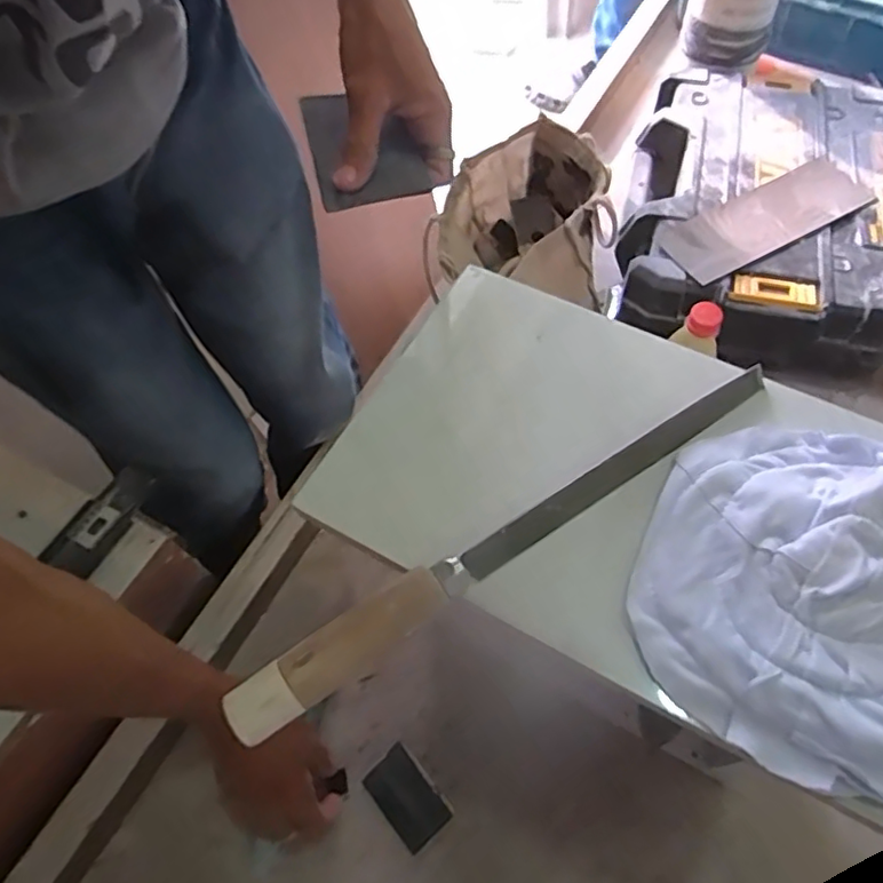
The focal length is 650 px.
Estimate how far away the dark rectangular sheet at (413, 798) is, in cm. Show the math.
Edges: (379, 760), (434, 836)
True size ≈ 8.1 cm
Apparent size = sqrt((434 - 379)^2 + (836 - 760)^2) = 94 px
Distance from the camera = focal length * true size / apparent size = 650 * 8.1 / 94 = 56.0 cm
